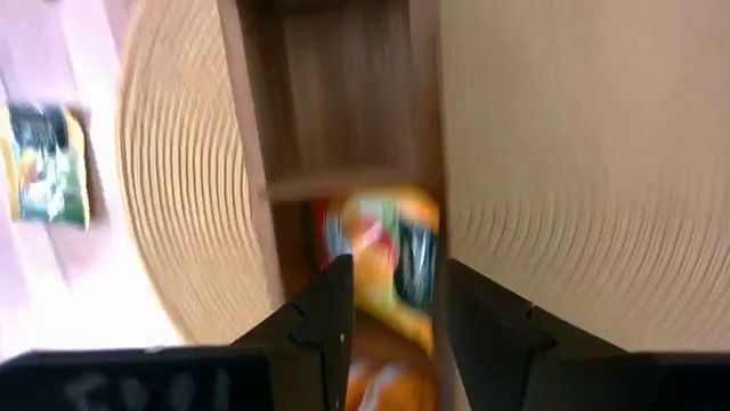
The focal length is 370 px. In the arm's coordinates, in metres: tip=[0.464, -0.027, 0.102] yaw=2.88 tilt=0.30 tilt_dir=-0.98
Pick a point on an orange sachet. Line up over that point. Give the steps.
Orange sachet: pixel (388, 257)
Where the gripper would land: (414, 246)
Error right in the picture ≈ -0.010 m
Error up in the picture ≈ -0.006 m
Picture right, in the arm's axes = (cos(yaw), sin(yaw)) = (cos(2.88), sin(2.88)) = (-0.966, 0.259)
Picture up, in the arm's axes = (-sin(yaw), cos(yaw)) = (-0.259, -0.966)
Move = error right · picture right + error up · picture up = -0.010 · (-0.966, 0.259) + (-0.006) · (-0.259, -0.966) = (0.011, 0.003) m
New position = tip + move = (0.464, -0.027) + (0.011, 0.003) = (0.475, -0.024) m
Length of the move = √(0.011² + 0.003²) = 0.011 m
Lined up to begin with (within 0.02 m)? 0.011 < 0.02, so yes
